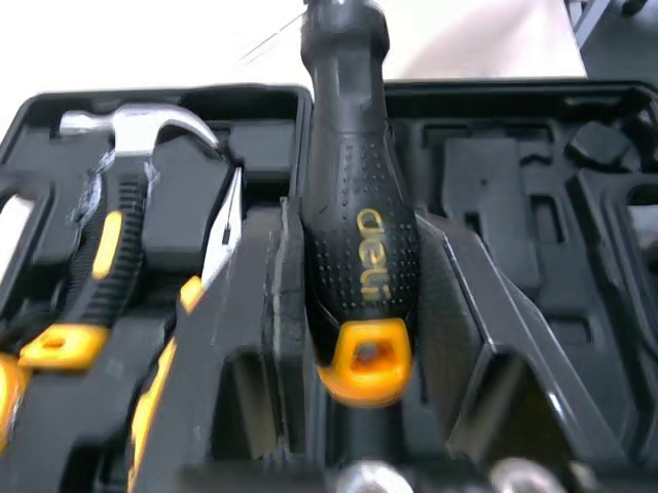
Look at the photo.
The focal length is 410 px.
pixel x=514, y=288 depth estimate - 6 centimeters
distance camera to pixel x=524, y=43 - 32 centimeters
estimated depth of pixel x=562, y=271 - 20 centimeters
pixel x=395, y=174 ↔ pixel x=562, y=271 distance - 16 centimeters
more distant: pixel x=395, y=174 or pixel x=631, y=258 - pixel x=631, y=258
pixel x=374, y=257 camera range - 7 centimeters
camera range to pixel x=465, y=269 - 7 centimeters
